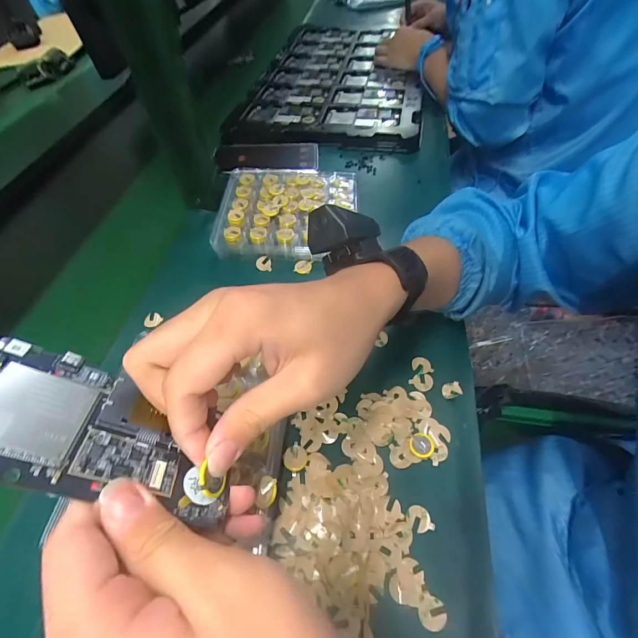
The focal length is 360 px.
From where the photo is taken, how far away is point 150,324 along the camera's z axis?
0.386 metres

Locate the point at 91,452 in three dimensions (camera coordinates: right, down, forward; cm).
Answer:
(-10.4, 6.1, 16.3)

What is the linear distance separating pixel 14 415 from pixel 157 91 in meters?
0.373

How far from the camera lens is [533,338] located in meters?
0.539

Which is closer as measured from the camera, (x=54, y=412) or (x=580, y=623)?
(x=54, y=412)

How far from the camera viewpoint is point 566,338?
523mm

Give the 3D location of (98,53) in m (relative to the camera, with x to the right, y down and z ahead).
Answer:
(-0.389, -0.468, 0.631)

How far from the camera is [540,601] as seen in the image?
32.9 cm

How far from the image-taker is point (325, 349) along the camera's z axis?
0.189m

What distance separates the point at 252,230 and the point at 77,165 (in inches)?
19.37

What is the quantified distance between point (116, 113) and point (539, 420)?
759 mm

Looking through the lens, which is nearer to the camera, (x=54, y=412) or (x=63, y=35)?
(x=54, y=412)

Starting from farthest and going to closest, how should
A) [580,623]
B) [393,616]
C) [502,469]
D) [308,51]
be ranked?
[308,51] → [502,469] → [580,623] → [393,616]

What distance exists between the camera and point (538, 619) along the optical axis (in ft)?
1.050

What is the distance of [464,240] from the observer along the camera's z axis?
1.009ft

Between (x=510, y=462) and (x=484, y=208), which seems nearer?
(x=484, y=208)

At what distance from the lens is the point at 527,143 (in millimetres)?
607

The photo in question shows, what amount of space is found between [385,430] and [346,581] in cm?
11.0

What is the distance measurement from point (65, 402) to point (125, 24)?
0.347m

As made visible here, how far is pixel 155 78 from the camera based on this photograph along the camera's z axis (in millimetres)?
374

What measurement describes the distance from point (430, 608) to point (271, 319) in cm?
22.2

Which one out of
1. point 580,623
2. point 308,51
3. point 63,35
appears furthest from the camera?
point 63,35

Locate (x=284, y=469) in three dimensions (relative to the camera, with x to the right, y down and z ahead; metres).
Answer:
(-0.028, 0.122, 0.289)
